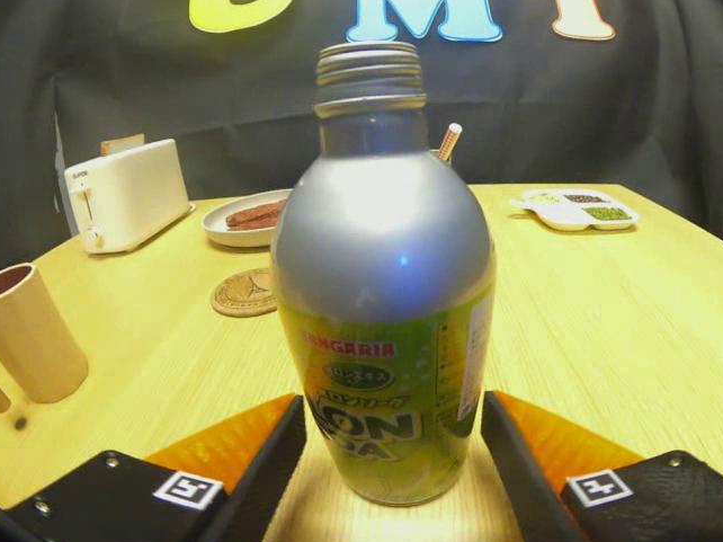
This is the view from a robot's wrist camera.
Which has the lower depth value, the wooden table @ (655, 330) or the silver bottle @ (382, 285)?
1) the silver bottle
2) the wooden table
1)
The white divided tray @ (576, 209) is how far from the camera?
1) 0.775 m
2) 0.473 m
2)
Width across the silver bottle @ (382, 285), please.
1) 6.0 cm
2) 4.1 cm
1)
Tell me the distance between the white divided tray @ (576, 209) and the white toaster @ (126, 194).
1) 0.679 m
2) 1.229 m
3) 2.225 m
1)
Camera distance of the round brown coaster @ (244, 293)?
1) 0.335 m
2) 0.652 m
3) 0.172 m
1)
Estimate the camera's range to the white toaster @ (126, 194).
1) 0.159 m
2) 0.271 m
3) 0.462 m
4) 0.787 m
3)
